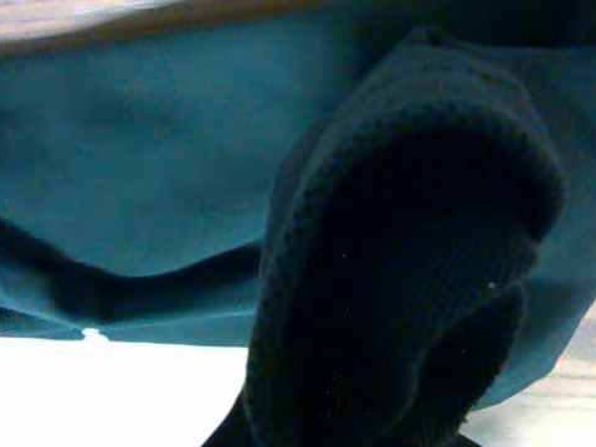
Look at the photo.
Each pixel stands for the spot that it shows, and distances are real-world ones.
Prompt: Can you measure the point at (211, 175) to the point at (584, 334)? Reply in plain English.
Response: It comes to 20.7 centimetres.

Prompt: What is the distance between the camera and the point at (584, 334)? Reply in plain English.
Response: Roughly 20.7 centimetres.

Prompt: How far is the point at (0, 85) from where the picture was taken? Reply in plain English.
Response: About 14.5 centimetres from the camera.

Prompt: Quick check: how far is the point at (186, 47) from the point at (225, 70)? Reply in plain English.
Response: Approximately 1.4 centimetres.

